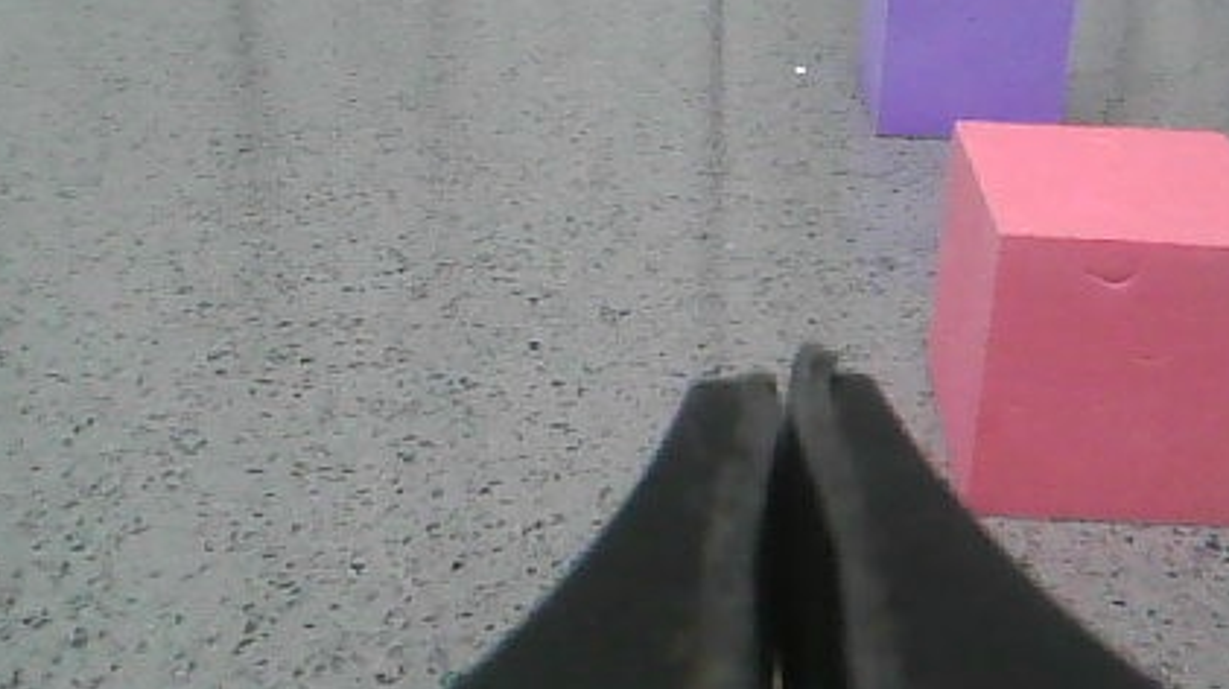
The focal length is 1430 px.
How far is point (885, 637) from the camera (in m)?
0.08
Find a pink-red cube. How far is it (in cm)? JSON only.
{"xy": [1131, 278], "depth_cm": 25.7}
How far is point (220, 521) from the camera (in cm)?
26.2
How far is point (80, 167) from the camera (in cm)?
41.1
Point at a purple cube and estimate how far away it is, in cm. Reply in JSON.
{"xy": [967, 30], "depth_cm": 45.8}
